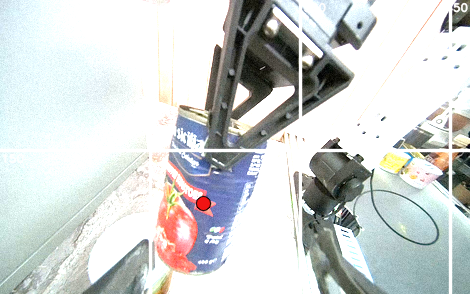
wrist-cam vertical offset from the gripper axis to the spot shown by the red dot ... up 1 centimetre
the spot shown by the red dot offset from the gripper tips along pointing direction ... 2 centimetres
